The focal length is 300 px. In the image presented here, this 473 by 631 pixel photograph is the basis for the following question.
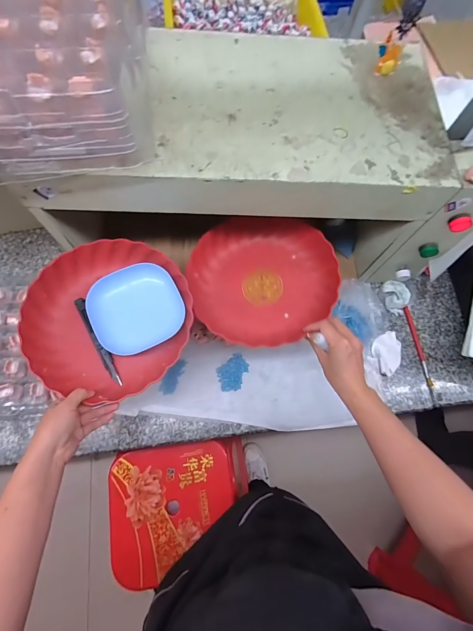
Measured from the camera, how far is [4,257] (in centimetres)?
65.4

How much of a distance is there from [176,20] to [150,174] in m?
0.83

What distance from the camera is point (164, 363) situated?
18.63 inches

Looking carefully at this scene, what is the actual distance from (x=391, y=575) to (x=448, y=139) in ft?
4.71

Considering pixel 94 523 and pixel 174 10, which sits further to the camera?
pixel 94 523

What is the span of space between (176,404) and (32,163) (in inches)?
16.46

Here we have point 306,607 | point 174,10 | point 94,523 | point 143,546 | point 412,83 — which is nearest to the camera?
point 306,607

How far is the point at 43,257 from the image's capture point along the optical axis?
65.2 centimetres

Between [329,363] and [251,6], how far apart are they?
3.741ft

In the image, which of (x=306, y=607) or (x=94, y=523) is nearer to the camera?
(x=306, y=607)

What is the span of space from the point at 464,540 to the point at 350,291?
0.38 m

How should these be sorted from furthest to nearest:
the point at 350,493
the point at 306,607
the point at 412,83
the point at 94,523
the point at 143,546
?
the point at 350,493 → the point at 94,523 → the point at 143,546 → the point at 412,83 → the point at 306,607

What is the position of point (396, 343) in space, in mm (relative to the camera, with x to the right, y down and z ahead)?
(322, 57, 610)

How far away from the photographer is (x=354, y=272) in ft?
2.13

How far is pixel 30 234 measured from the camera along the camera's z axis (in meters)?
0.68

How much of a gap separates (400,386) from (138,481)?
0.63 metres

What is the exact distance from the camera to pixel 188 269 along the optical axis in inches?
20.27

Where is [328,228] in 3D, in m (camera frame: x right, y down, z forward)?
(0.194, -0.183, 0.639)

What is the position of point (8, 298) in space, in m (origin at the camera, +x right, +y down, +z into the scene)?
(-0.454, -0.033, 0.602)

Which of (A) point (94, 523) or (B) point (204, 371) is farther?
(A) point (94, 523)

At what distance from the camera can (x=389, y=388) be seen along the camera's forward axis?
1.938 feet

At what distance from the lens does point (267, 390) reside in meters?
0.58

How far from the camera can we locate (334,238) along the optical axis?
0.65m
